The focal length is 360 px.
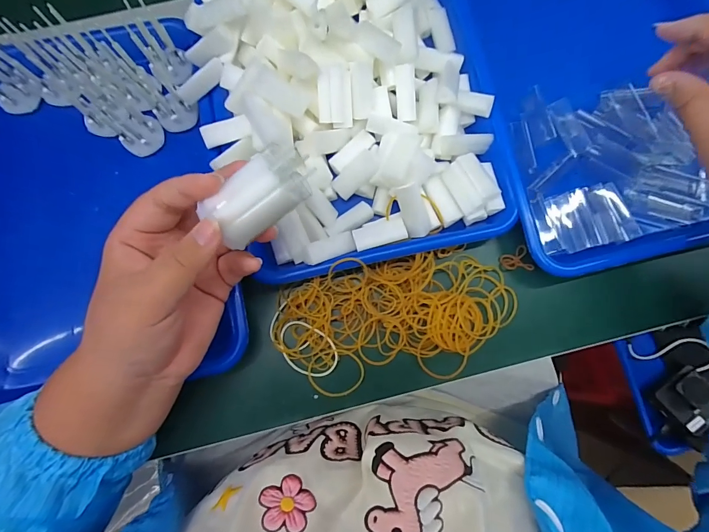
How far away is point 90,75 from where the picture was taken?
1.032 feet

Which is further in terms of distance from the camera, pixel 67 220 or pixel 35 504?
pixel 67 220

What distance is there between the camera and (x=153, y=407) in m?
0.248

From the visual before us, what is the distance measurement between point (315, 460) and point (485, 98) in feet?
1.062

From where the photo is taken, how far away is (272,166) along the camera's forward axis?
0.206 meters

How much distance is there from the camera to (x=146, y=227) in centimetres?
22.4

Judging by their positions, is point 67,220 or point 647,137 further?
point 67,220

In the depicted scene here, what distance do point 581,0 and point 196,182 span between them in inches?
17.92

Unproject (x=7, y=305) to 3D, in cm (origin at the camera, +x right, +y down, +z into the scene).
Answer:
(-33.1, 3.8, 34.2)

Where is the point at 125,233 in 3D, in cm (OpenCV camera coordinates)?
(-14.2, -2.0, 22.2)

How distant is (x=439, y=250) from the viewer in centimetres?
32.8

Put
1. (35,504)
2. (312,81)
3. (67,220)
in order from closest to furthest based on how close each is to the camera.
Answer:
(35,504) → (312,81) → (67,220)

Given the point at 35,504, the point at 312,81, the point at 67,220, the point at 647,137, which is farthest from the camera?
the point at 67,220

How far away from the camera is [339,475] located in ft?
0.838

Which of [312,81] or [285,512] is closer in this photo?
[285,512]

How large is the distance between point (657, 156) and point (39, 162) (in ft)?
2.018

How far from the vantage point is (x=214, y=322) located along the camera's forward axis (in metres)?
0.267

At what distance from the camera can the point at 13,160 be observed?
0.364 metres

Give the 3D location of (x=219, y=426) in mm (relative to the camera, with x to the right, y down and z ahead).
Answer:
(-117, 139, 309)

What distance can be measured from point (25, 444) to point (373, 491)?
217 millimetres

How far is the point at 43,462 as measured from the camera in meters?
0.217

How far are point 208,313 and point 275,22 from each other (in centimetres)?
23.7

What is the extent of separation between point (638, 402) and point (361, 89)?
618 mm
